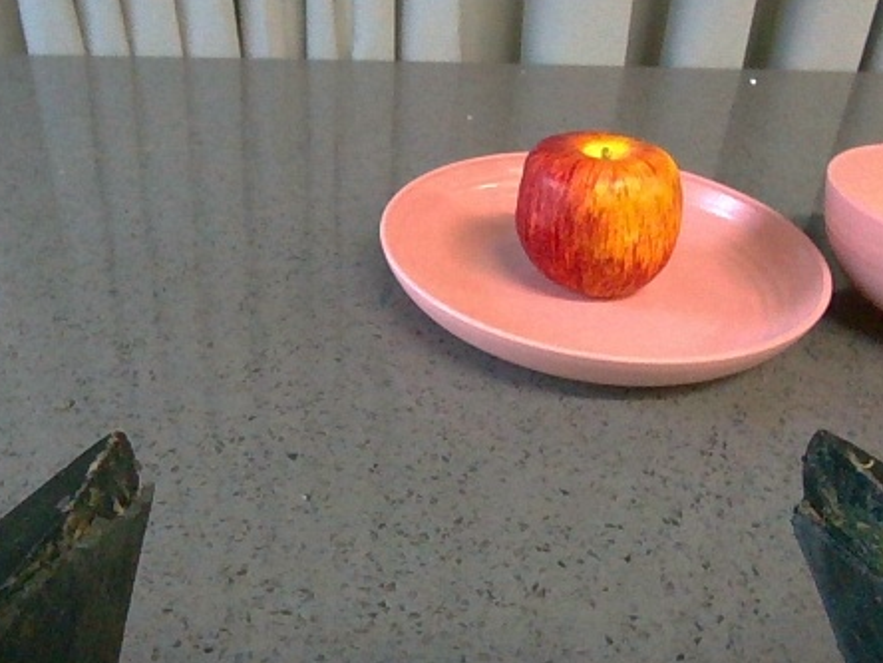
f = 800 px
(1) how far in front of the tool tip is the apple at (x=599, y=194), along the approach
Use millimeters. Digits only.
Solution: 213
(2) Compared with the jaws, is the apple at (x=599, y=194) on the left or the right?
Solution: right
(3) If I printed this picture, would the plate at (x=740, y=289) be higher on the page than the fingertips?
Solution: yes
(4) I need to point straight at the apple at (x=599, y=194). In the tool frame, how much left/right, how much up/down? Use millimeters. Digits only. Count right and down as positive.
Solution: 77, 61
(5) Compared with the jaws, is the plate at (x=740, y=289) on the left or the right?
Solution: right
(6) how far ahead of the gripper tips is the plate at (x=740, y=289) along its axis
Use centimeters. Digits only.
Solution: 22.8
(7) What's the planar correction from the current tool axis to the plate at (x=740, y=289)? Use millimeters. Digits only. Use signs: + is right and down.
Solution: 151, 114
